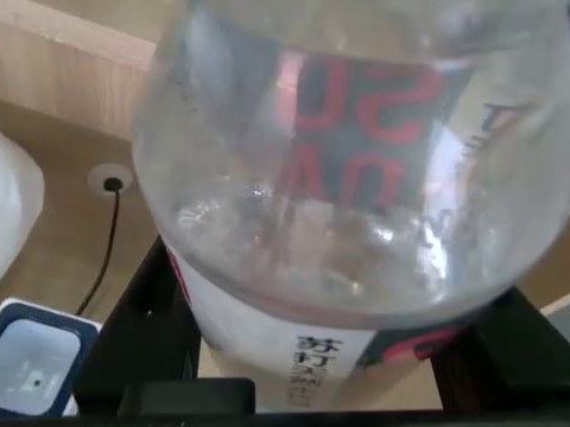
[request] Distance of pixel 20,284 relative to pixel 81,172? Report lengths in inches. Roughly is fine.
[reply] 7 inches or so.
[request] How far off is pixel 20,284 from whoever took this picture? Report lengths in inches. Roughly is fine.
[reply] Its depth is about 16 inches.
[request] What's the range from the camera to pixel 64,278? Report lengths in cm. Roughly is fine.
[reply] Depth: 42 centimeters.
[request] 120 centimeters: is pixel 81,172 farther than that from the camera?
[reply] nope
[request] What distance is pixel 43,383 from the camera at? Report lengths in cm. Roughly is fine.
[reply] 31 centimeters or so.
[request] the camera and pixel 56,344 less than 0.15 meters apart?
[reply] nope
